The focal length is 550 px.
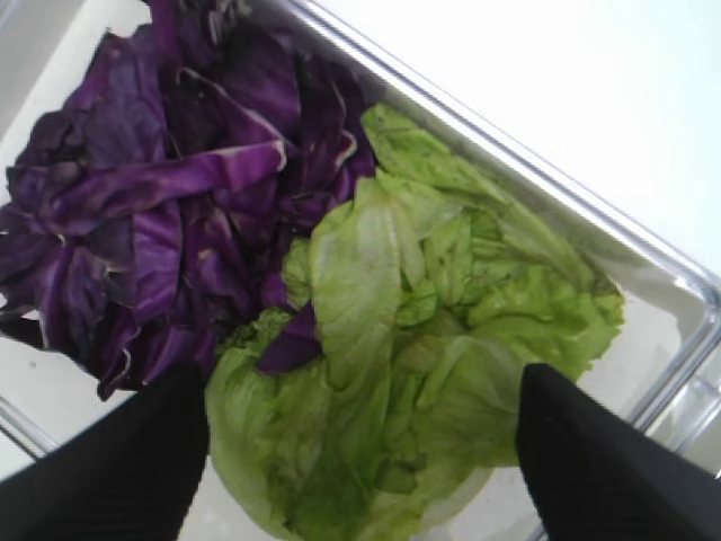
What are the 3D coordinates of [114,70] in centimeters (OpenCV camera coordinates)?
(-7.2, -5.3, 16.1)

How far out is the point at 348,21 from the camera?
176 mm

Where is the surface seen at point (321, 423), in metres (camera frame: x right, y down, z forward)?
(-0.013, 0.051, 0.165)

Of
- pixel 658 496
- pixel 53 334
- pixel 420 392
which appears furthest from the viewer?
pixel 53 334

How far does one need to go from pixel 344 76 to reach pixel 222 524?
0.506 feet

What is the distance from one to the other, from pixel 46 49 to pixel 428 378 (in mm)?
170

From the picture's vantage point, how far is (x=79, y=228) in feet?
0.562

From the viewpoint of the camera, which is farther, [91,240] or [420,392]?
[91,240]

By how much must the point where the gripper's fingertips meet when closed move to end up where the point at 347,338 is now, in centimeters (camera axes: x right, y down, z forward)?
(-0.4, -0.9, 3.4)

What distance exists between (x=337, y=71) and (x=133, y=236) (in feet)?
0.259

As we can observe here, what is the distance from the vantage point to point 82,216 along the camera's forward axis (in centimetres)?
16.7

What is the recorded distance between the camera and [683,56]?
164 mm

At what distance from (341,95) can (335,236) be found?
40mm

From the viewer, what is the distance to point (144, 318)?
0.559 ft

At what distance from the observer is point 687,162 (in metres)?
0.166

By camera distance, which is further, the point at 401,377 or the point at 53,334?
the point at 53,334

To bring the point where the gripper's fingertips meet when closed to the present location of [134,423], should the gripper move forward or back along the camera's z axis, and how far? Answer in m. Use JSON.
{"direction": "back", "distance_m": 0.029}

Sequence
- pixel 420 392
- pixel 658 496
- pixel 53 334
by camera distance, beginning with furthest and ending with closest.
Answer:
pixel 53 334 → pixel 420 392 → pixel 658 496

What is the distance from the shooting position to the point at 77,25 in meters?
0.191

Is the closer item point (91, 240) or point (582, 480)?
point (582, 480)

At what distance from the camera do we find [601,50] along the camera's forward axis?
0.168 metres

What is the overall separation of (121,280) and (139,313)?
0.012 m

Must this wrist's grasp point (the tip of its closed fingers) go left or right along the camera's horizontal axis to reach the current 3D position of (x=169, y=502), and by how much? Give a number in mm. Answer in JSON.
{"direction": "left", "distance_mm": 35}

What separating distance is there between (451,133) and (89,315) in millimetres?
124

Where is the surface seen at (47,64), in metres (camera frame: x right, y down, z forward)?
(-0.110, -0.066, 0.193)

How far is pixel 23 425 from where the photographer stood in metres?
0.202

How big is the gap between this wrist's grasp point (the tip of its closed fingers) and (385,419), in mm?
33
